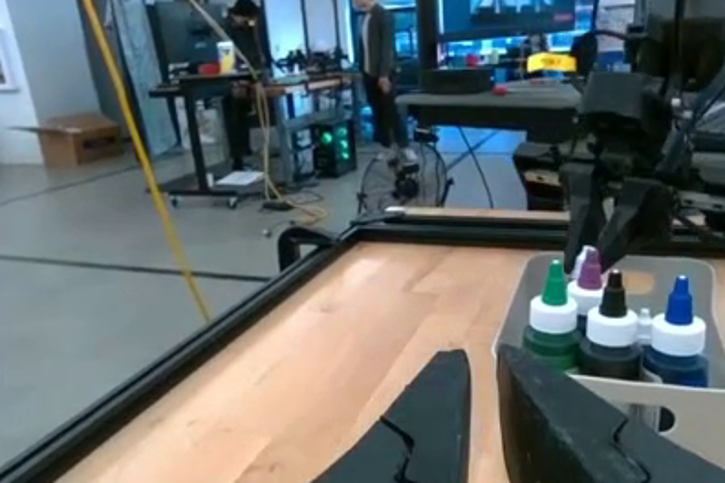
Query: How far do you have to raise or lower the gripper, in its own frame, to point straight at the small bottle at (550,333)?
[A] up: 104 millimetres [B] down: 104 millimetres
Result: B
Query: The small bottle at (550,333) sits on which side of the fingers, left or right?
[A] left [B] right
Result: B
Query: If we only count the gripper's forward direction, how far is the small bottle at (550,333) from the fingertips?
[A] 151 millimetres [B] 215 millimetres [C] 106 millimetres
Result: B
